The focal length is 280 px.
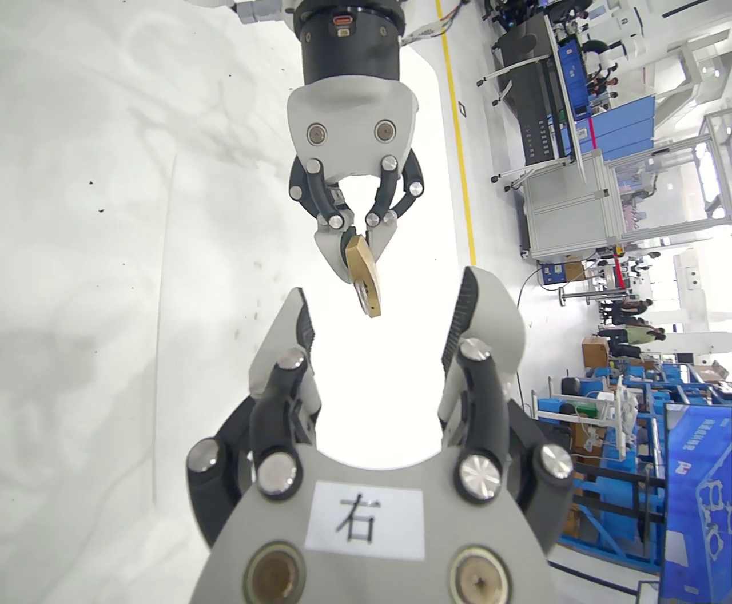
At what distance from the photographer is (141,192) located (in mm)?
210

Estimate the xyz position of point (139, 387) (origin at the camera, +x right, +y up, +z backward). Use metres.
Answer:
(-0.180, -0.078, -0.196)

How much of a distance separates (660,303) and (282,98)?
25.432ft

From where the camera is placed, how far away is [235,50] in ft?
0.90

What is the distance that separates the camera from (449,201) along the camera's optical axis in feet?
1.77

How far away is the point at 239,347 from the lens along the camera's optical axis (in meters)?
0.25

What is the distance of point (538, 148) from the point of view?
2612 millimetres

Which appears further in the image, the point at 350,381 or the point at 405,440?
the point at 405,440

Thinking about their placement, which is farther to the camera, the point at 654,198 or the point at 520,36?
the point at 520,36

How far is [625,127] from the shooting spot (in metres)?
5.45

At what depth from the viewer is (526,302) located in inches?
120.12

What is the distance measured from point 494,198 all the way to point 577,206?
0.88 meters

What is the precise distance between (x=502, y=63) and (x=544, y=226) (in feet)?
7.90

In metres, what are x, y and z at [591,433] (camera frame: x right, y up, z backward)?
(2.058, -1.382, -2.421)

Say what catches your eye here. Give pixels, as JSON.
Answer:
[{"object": "blue panel", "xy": [696, 452]}]

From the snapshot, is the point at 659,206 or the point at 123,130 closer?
the point at 123,130

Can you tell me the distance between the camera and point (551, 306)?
3.73 m

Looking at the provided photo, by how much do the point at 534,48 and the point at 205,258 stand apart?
4301 mm
